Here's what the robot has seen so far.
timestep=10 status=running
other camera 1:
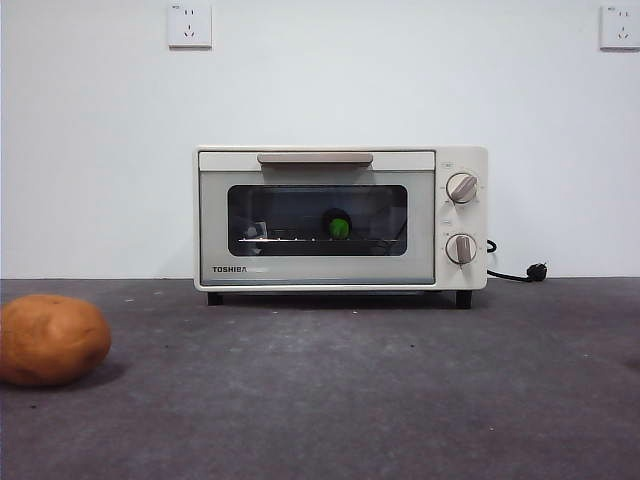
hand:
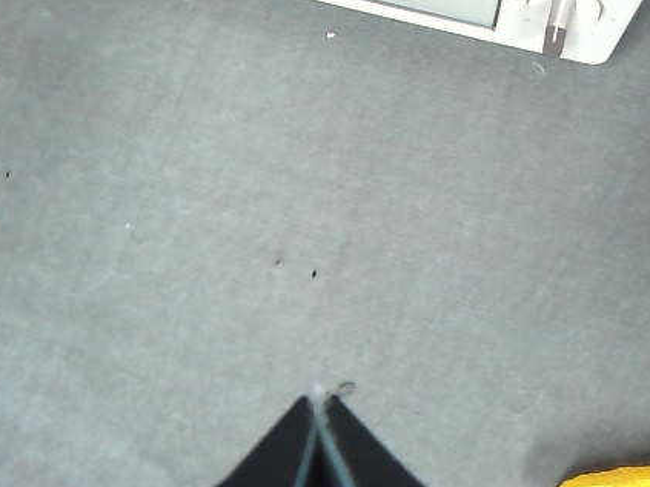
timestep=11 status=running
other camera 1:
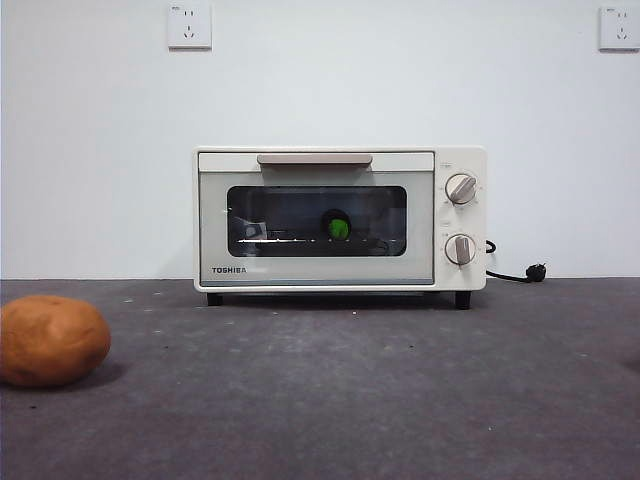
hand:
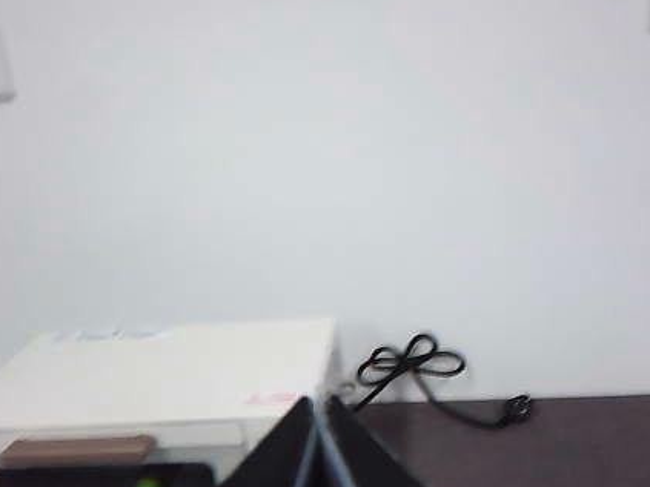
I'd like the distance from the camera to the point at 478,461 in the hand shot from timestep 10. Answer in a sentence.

Seen from the camera, the point at 478,461 in the hand shot from timestep 10 lies at a depth of 15.6 inches.

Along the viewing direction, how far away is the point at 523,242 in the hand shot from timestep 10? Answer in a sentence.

The point at 523,242 in the hand shot from timestep 10 is at a depth of 16.4 inches.

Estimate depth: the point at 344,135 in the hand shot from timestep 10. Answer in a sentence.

The photo places the point at 344,135 in the hand shot from timestep 10 at a depth of 17.5 inches.

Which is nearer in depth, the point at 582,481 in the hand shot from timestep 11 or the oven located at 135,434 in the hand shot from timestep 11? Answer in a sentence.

Of the point at 582,481 in the hand shot from timestep 11 and the oven located at 135,434 in the hand shot from timestep 11, the one in front from the camera's view is the oven located at 135,434 in the hand shot from timestep 11.

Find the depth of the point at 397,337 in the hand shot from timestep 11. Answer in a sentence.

Relative to the camera, the point at 397,337 in the hand shot from timestep 11 sits at a depth of 37.9 inches.

